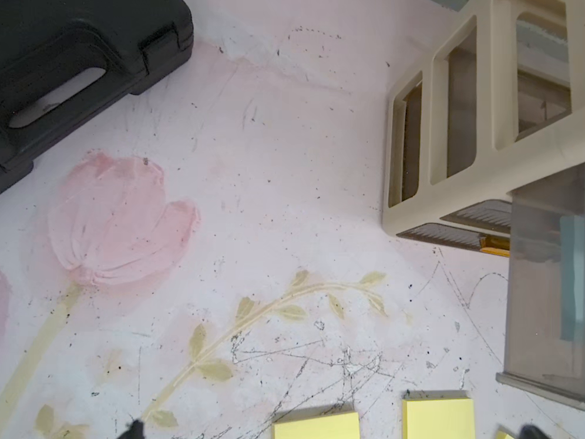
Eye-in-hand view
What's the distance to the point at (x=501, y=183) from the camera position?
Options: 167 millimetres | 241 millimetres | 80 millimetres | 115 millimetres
241 millimetres
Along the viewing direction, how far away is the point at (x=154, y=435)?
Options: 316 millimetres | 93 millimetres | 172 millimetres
316 millimetres
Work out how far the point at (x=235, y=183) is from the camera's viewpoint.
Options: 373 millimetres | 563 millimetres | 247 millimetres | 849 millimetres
373 millimetres
